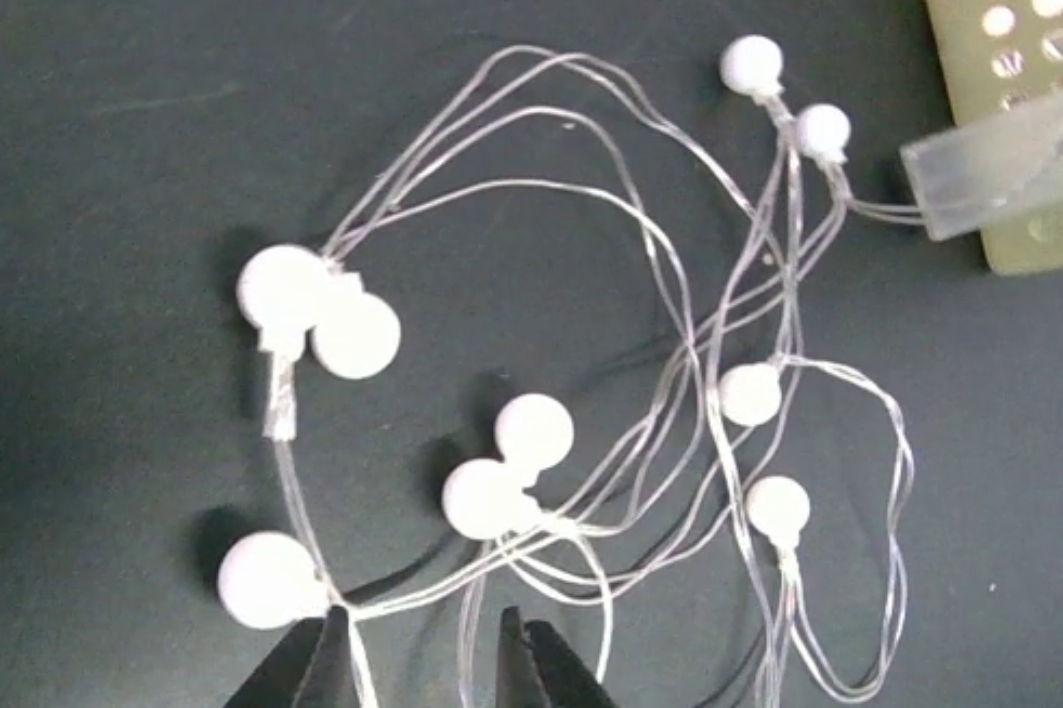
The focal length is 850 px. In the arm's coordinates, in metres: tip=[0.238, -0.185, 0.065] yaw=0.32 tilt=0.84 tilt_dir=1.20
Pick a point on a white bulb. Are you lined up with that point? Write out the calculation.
White bulb: pixel (271, 585)
Spot straight below the gripper: (247, 615)
Error right in the picture: about 0.004 m
Error up in the picture: about 0.005 m
Picture right, in the arm's axes = (cos(yaw), sin(yaw)) = (cos(0.32), sin(0.32)) = (0.949, 0.315)
Picture up, in the arm's axes = (-sin(yaw), cos(yaw)) = (-0.315, 0.949)
Move = error right * picture right + error up * picture up = 0.004 * (0.949, 0.315) + 0.005 * (-0.315, 0.949) = (0.002, 0.006) m
New position = tip + move = (0.238, -0.185) + (0.002, 0.006) = (0.240, -0.179) m
Length of the move = sqrt(0.002^2 + 0.006^2) = 0.006 m
Lined up (within 0.02 m)? 0.006 < 0.02, so yes
